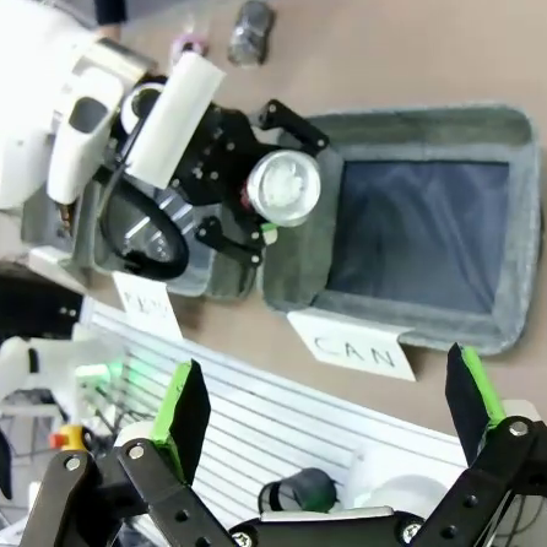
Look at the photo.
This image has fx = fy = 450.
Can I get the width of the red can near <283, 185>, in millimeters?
Close to 49 millimeters.
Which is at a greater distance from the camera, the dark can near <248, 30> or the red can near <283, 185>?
It would be the dark can.
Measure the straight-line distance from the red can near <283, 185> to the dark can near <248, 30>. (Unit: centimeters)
Close to 48 centimeters.
